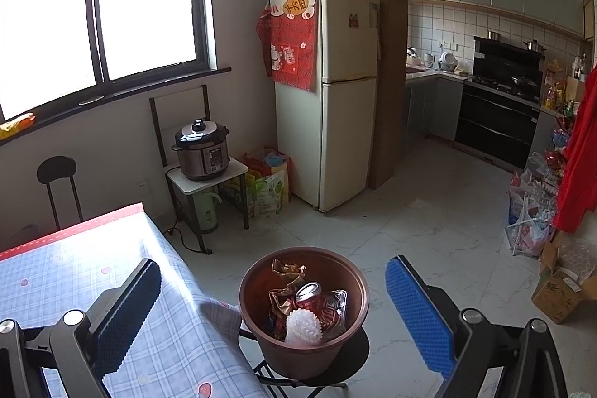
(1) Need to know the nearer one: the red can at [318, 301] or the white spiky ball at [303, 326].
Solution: the white spiky ball
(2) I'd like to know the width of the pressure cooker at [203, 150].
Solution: 28.0 centimeters
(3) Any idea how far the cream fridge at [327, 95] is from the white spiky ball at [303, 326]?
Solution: 123.7 centimeters
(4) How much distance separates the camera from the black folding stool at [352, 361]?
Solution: 59.1 centimeters
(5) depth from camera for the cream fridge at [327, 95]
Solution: 142.1 centimeters
